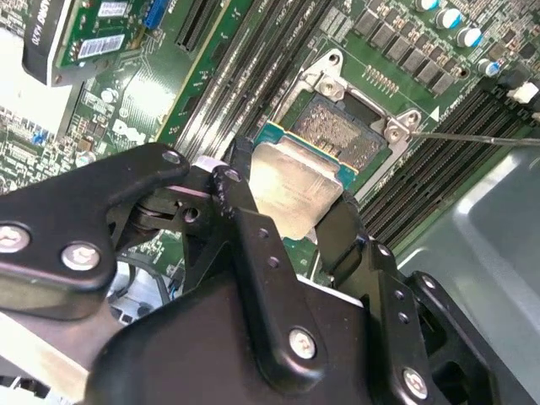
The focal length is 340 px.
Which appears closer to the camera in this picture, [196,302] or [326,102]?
[196,302]

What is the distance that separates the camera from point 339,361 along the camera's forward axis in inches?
2.78

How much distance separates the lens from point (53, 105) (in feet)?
0.595

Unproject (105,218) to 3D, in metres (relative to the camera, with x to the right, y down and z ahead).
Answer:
(-0.035, 0.004, 0.071)

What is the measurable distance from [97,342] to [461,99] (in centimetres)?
20.0

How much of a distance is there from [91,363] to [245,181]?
7.1cm

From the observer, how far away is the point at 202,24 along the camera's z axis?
0.162 m

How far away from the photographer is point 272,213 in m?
0.150

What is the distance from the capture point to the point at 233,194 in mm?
101

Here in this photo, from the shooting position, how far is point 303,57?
17.2 centimetres

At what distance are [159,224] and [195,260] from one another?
0.016 metres

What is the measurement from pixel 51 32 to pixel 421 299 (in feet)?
0.481

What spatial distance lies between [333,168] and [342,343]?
3.16 inches

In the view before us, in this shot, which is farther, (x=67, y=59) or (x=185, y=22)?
(x=185, y=22)

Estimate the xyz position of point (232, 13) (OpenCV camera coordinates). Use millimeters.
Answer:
(-16, -82, 145)

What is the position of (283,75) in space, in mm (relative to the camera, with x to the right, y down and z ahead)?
(8, -66, 175)

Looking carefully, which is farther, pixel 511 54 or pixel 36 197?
pixel 511 54

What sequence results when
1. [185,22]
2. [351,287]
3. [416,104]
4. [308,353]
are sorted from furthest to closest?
1. [416,104]
2. [185,22]
3. [351,287]
4. [308,353]

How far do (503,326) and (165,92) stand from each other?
0.206m

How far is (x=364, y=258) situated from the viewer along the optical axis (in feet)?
0.378

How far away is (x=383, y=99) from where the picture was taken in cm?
18.2

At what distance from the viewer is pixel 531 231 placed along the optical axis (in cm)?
16.6

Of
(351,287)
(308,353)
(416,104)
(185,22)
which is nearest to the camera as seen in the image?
(308,353)
